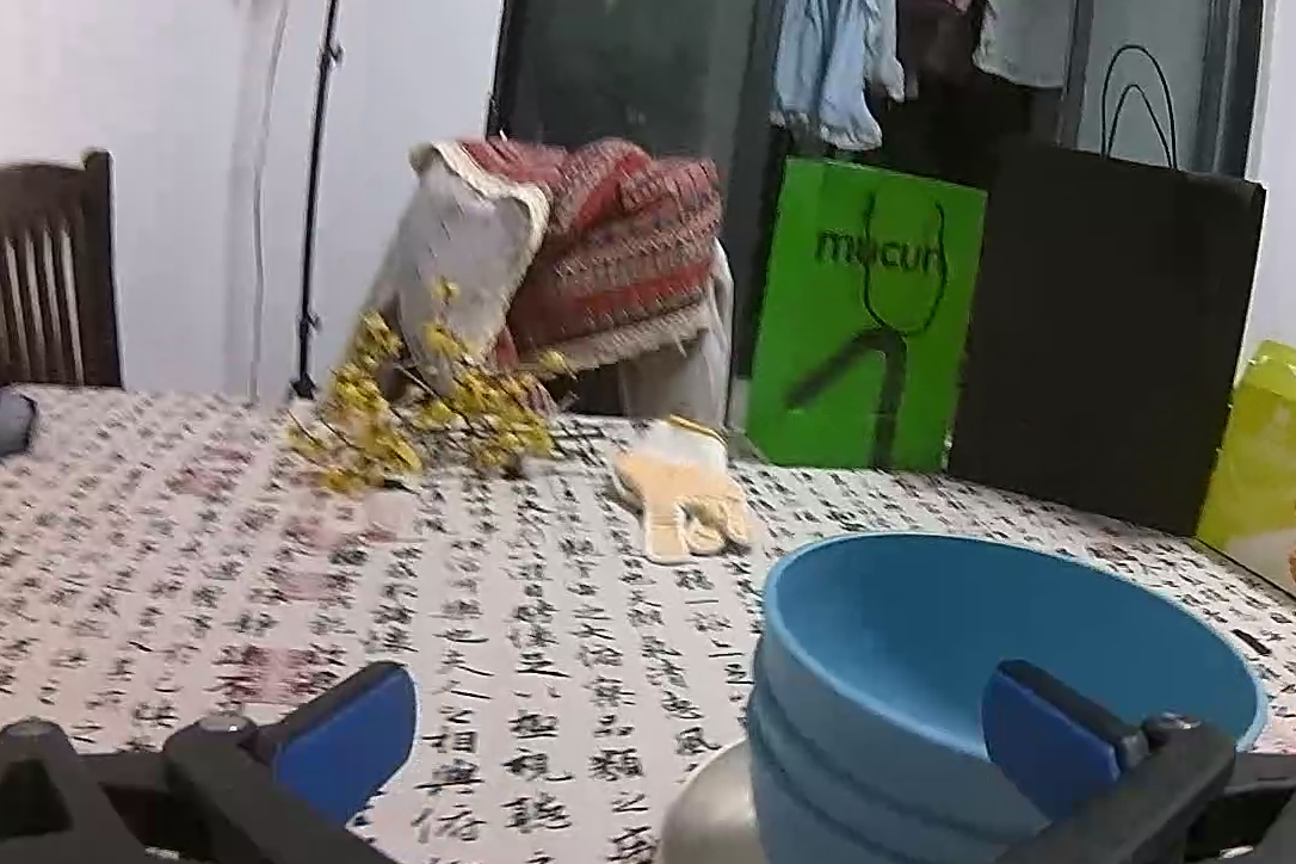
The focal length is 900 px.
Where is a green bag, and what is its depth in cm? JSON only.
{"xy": [877, 255], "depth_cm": 78.2}
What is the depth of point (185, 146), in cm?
151.8
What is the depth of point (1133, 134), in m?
2.544
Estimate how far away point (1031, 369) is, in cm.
81.1
